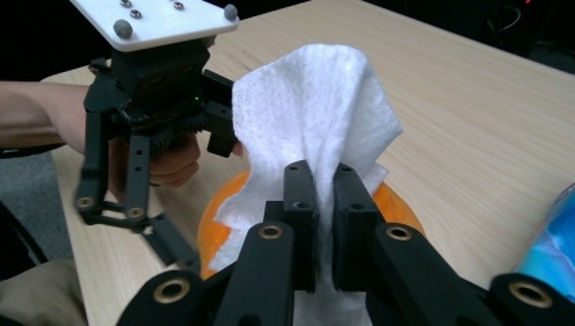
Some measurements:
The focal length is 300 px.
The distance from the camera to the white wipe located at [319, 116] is 10.0 centimeters.
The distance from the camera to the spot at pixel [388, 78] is 40.5 centimeters.
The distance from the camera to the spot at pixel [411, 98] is 36.9 centimeters.
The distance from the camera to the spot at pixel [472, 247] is 22.8 centimeters.
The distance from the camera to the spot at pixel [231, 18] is 16.2 centimeters.
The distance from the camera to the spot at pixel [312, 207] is 7.4 centimeters.
